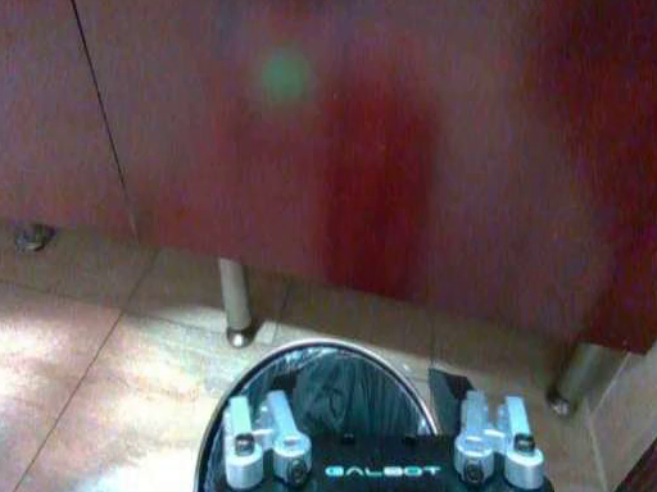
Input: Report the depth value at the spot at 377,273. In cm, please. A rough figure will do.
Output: 60
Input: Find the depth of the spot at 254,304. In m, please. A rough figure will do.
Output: 0.86
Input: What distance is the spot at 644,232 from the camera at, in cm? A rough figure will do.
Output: 49
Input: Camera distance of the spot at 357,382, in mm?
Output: 511
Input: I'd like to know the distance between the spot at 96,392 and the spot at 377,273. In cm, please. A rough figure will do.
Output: 51
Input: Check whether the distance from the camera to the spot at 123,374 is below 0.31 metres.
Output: No
